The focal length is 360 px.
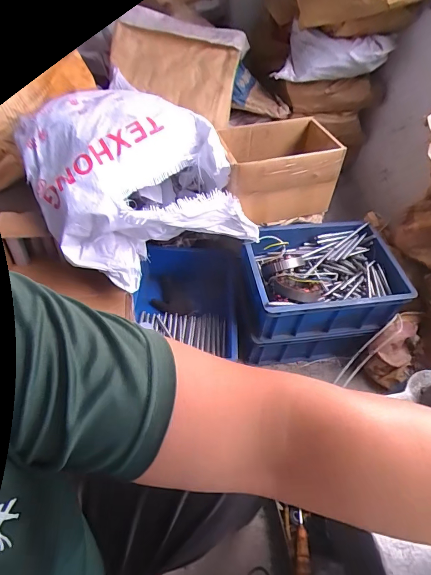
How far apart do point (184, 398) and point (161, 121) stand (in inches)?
34.65

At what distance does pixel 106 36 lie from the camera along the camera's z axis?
1.501m

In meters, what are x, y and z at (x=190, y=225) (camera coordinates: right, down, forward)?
(-0.060, -0.151, 0.887)

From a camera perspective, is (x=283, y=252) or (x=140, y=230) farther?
(x=283, y=252)

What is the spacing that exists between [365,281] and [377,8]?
0.907 m

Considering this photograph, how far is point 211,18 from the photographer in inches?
59.25

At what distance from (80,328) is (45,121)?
3.241ft

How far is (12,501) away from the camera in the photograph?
0.237 metres

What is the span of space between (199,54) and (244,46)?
191 mm

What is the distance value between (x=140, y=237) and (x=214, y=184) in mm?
239

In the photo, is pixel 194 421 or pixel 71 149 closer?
pixel 194 421

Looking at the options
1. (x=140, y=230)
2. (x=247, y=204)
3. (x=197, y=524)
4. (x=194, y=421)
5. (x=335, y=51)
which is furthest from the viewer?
(x=335, y=51)

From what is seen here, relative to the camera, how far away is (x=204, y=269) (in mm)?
1206

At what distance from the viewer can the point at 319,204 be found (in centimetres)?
107.2

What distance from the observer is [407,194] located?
156.3 centimetres

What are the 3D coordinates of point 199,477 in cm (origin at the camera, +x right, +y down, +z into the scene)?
(-1.1, 13.2, 25.3)

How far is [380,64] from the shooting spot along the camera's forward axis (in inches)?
52.79

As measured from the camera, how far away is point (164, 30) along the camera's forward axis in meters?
1.328

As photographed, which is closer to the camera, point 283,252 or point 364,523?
point 364,523

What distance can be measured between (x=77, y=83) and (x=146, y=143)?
0.695m

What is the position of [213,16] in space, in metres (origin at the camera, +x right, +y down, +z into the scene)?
(-0.007, -1.107, 1.486)

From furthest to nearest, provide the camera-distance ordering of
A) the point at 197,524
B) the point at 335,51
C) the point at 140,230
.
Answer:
1. the point at 335,51
2. the point at 140,230
3. the point at 197,524

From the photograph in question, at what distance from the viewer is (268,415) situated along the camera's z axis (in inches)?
9.47
